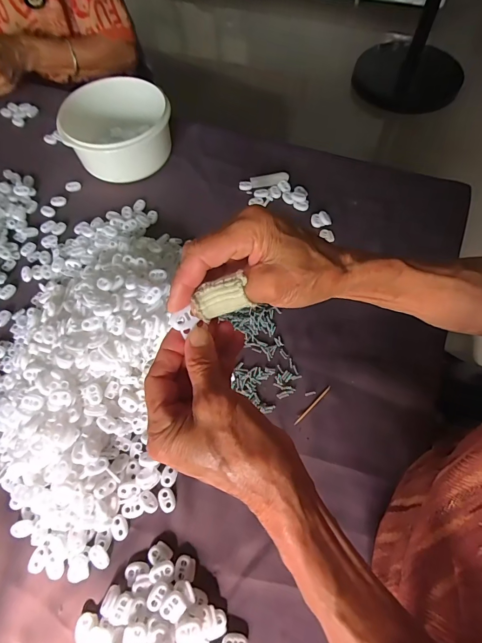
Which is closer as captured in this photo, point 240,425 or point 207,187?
point 240,425

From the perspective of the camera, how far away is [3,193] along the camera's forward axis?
0.537 metres

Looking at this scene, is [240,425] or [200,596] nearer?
[240,425]

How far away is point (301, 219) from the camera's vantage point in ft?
1.738

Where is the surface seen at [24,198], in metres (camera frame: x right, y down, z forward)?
(-0.324, -0.183, 0.541)

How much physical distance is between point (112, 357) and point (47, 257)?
212 mm

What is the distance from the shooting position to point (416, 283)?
277mm

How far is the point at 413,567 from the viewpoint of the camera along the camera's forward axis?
287 millimetres

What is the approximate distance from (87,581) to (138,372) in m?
0.199

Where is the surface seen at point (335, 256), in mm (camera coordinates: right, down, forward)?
(61, -42, 232)

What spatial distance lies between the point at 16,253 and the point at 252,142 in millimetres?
395

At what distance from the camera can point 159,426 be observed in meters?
0.209

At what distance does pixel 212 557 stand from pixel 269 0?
84.79 inches

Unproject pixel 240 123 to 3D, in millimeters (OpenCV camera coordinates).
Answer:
(-1, -1145, 2091)

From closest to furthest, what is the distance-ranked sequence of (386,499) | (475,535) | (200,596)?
(475,535) < (200,596) < (386,499)

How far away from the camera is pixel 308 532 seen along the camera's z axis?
0.200m

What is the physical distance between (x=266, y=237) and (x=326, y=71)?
6.869 ft

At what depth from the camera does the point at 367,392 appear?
410 mm

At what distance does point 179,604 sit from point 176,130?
626 millimetres

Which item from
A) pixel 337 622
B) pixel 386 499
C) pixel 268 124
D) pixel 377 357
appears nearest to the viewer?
pixel 337 622

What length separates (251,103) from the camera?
6.611ft

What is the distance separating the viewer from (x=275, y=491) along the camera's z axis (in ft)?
0.646

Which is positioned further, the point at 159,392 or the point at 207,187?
the point at 207,187
